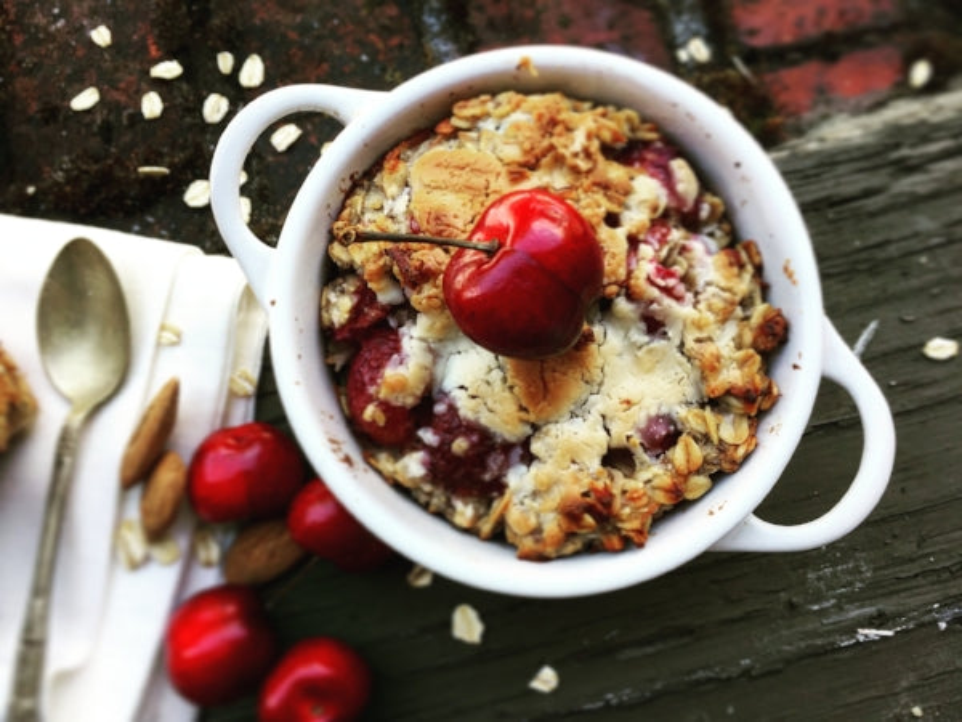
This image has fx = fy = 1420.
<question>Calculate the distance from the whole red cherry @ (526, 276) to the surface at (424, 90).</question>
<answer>about 4.3 centimeters</answer>
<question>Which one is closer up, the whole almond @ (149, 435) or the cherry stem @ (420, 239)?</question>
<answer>the cherry stem</answer>
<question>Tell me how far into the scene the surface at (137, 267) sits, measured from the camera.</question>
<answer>about 28.0 centimeters</answer>
